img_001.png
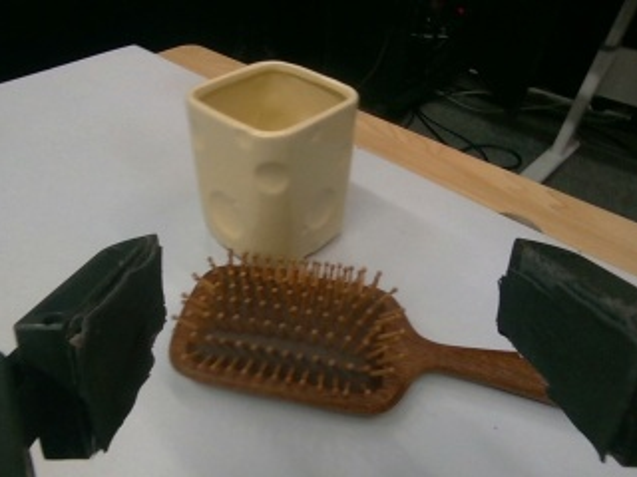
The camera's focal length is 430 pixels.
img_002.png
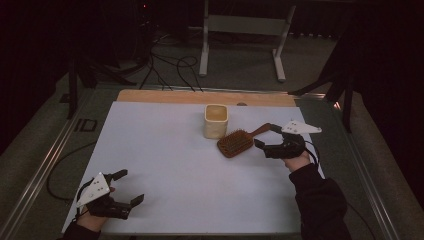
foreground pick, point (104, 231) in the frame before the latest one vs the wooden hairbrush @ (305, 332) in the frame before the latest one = the wooden hairbrush @ (305, 332) in the frame before the latest one
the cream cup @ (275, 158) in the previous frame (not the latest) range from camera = 22.4cm
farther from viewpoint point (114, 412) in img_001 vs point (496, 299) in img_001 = point (496, 299) in img_001
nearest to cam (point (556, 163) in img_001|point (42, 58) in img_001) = point (42, 58) in img_001
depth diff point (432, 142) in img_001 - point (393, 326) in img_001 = 23.0cm
